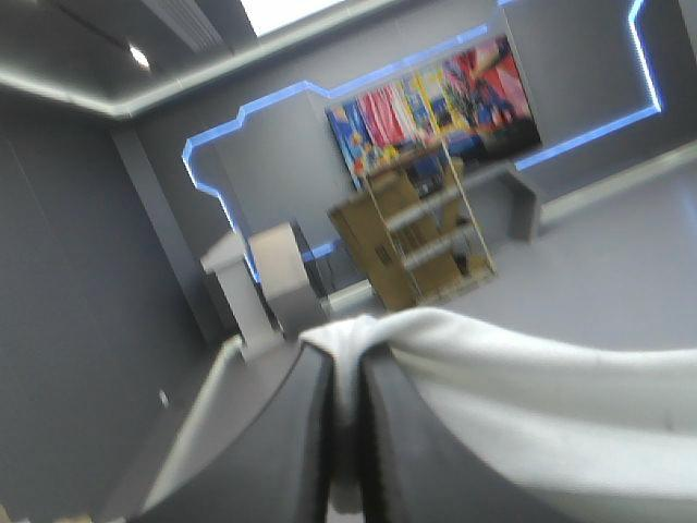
How far apart are the spot at pixel 442,76 and the spot at pixel 565,38 in real space, point to point? [m]

About 1.40 meters.

what is distance of the spot at pixel 465,76 to the camera
[m]

About 5.86 meters.

Quick check: how far is the spot at pixel 113,473 from the spot at pixel 465,76? [m]

About 4.89 meters.

what depth is the spot at pixel 590,179 at
[m]

About 5.85 meters.

